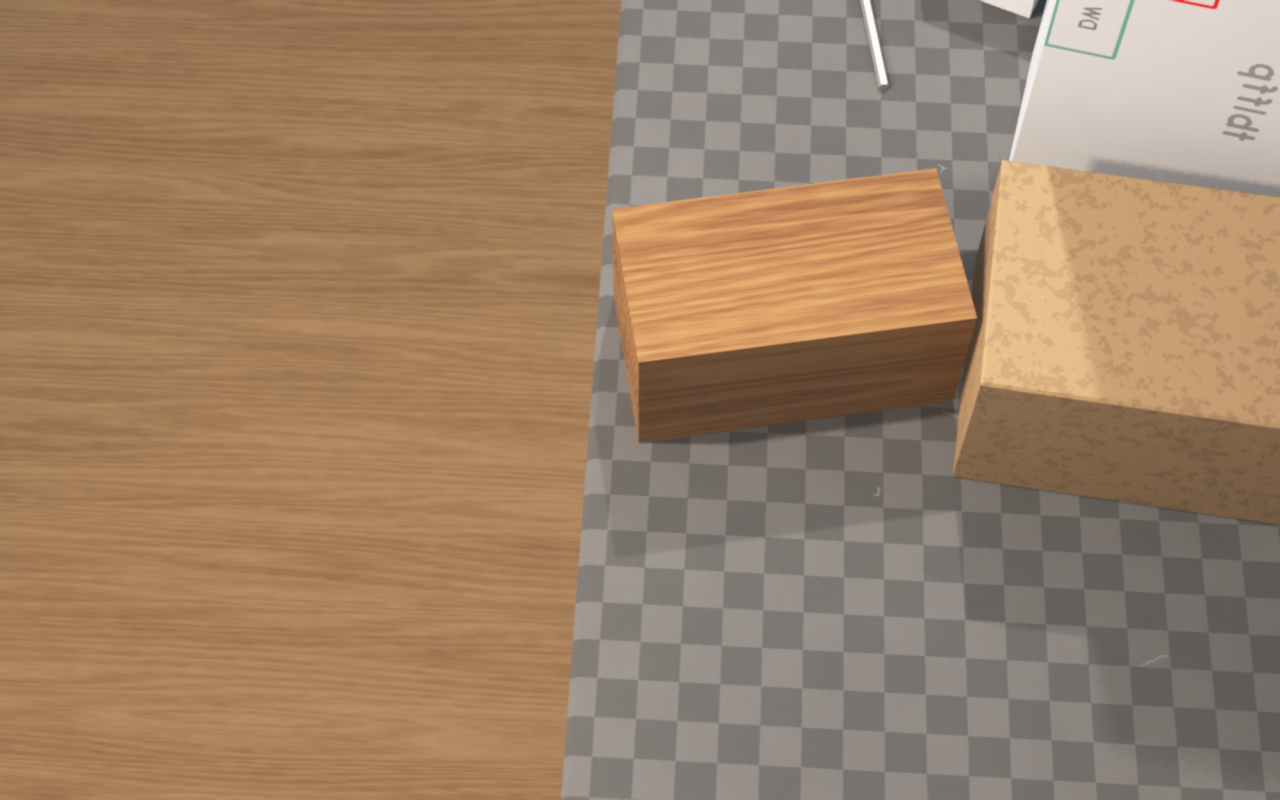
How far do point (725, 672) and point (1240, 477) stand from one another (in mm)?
156

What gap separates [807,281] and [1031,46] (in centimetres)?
15.8

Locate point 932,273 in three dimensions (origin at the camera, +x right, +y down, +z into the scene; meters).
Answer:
(0.084, -0.036, 0.568)

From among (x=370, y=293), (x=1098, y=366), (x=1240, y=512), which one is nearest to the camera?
(x=1098, y=366)

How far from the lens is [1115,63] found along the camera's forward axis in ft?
1.86

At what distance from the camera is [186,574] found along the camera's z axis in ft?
5.15

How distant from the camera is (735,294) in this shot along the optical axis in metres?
0.56

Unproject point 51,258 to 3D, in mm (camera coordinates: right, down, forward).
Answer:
(-510, -123, 1714)

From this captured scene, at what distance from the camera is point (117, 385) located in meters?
1.65

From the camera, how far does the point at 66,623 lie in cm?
154.9

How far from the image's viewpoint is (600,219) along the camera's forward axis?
1.73 metres

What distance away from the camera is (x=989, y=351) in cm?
54.6

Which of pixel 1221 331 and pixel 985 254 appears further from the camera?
pixel 985 254

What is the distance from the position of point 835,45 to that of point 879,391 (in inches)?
5.59

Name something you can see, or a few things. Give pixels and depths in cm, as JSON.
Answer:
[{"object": "block", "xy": [790, 304], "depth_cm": 56.3}]

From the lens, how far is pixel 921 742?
0.55 meters

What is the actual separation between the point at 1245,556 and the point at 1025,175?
129 millimetres
